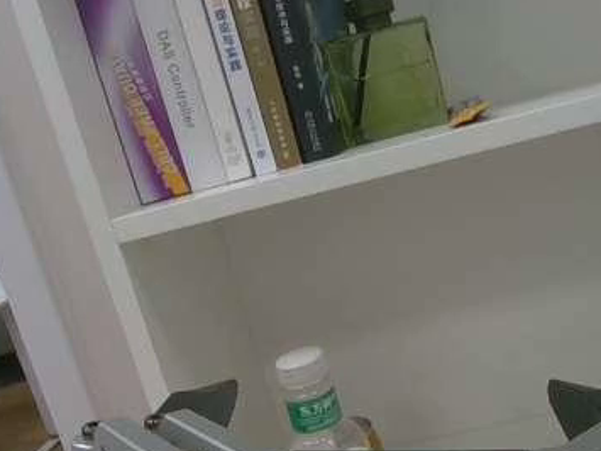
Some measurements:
### Let me know the depth of the surface at (x=385, y=216). Give it in centimeters.
69.4

### how far between the surface at (x=408, y=385) and the small white-capped bottle at pixel (x=310, y=399)
Give it in centimeters.
24.8

### Which one is less deep in the scene, the small white-capped bottle at pixel (x=310, y=399) or the surface at (x=466, y=438)?
small white-capped bottle at pixel (x=310, y=399)

### What's the depth of the surface at (x=522, y=426) in this frame, in centimeters?
70.2

### does the camera sit more than 30 centimeters from the surface at (x=481, y=178)
True or false?
True.

### How much is the distance from the surface at (x=385, y=216) to the surface at (x=190, y=44), in centimeters?
28.2

### If I drew a straight line from the surface at (x=466, y=438) to the surface at (x=522, y=426), how long would it be, in centimeters?
6.2

### Please estimate how far the surface at (x=285, y=326) lies from the surface at (x=481, y=178). Give it in centimeters.
26.4

